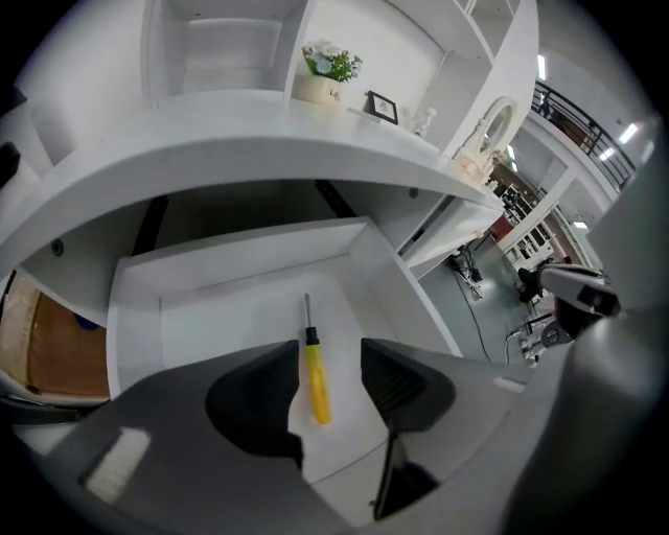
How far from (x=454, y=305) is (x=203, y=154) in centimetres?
151.4

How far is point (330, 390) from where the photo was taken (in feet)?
0.55

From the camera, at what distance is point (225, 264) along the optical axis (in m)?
0.18

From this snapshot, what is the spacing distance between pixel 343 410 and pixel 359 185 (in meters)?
0.35

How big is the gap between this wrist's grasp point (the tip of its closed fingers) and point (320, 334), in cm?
10.3

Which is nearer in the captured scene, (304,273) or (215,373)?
(215,373)

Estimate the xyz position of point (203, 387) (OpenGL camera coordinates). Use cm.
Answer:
(-4.4, -4.3, -3.8)

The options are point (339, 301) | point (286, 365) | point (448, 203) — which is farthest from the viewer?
point (339, 301)

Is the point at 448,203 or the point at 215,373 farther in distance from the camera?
the point at 448,203

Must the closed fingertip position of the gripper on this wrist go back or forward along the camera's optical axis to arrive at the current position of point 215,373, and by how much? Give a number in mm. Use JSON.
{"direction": "back", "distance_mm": 63}

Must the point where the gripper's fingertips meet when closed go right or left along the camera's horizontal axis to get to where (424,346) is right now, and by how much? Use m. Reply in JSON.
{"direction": "right", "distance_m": 0.118}

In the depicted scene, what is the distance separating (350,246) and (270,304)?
16.0cm

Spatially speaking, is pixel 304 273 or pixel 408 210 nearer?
pixel 408 210

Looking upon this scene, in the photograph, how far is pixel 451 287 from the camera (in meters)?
1.17

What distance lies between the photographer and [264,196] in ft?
1.04

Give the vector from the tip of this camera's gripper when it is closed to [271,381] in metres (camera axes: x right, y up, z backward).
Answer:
(-0.038, -0.007, 0.043)

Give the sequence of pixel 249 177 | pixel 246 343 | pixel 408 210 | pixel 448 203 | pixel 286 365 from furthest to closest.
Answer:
pixel 408 210 → pixel 246 343 → pixel 448 203 → pixel 286 365 → pixel 249 177

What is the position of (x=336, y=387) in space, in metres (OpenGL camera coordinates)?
(0.009, -0.156, -0.171)

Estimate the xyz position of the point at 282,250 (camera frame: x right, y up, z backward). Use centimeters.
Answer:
(-6.2, 1.9, -20.8)

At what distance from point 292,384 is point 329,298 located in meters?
0.15

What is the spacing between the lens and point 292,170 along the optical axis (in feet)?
0.17

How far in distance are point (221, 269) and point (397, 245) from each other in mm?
243

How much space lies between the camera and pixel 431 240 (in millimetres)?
189

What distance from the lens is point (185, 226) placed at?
22.5 cm

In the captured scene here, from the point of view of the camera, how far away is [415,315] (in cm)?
18.4

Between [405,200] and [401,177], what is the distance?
0.462 feet

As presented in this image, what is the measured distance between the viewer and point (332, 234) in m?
0.23
